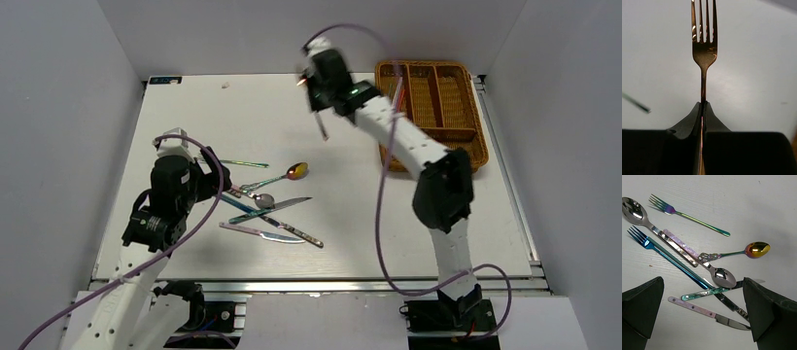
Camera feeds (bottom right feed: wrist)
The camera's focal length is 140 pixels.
**Please say if the silver spoon seen at (x=719, y=276) is on the left or right of the tool.**
right

**How far forward, along the gripper's axis, is the silver spoon seen at (x=719, y=276) from the tips of the jaws? Roughly is fine.**
about 0.11 m

